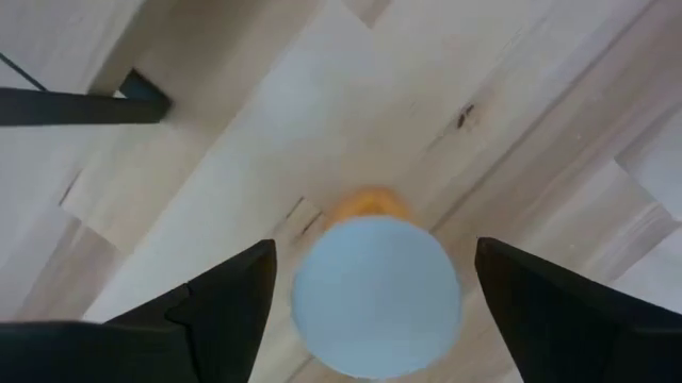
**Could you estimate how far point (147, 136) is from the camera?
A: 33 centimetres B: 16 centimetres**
B: 16 centimetres

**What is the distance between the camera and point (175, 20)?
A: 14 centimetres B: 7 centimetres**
A: 14 centimetres

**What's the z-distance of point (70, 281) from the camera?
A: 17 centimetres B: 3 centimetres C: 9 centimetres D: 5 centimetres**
A: 17 centimetres

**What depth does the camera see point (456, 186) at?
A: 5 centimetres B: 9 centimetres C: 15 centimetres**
C: 15 centimetres

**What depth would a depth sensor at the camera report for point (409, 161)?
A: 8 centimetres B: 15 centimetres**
B: 15 centimetres

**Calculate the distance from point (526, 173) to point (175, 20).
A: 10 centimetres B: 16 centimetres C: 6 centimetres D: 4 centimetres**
B: 16 centimetres

